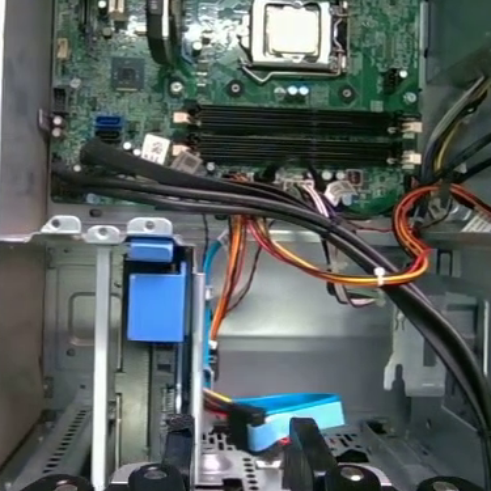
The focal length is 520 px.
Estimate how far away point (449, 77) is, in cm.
34.5
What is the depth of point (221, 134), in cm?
33.8
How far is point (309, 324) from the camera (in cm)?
36.2
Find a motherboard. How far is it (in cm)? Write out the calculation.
Pixel: (232, 42)
Endpoints: (55, 53), (418, 62)
Size in pixels = √((418 - 55)² + (62 - 53)²) = 363 px
Actual size ≈ 24.2 cm
Depth = focal length × actual size / size in pixels = 520 × 24.2 / 363 = 34.7 cm
